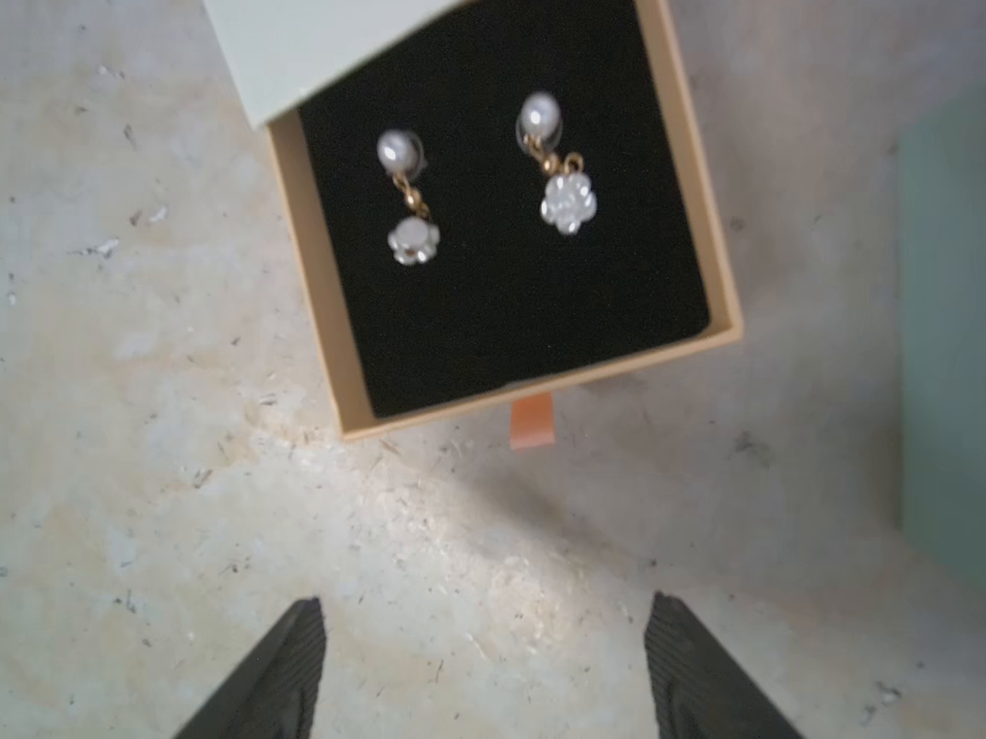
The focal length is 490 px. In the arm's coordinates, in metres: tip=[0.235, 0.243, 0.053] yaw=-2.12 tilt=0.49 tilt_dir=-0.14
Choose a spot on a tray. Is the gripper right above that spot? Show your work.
Tray: pixel (690, 182)
Spot straight below the gripper: (523, 522)
Gap right in the image: about 0.038 m
Gap up in the image: about 0.081 m
Image right, in the arm's axes = (cos(yaw), sin(yaw)) = (cos(-2.12), sin(-2.12)) = (-0.522, -0.853)
Image up, in the arm's axes = (-sin(yaw), cos(yaw)) = (0.853, -0.522)
Move = gap right * image right + gap up * image up = 0.038 * (-0.522, -0.853) + 0.081 * (0.853, -0.522) = (0.049, -0.075) m
Goal = tip + move = (0.235, 0.243) + (0.049, -0.075) = (0.284, 0.168) m
Distance to move = sqrt(0.049^2 + (-0.075)^2) = 0.090 m
Lined up (within 0.02 m)? 0.090 >= 0.02, so no
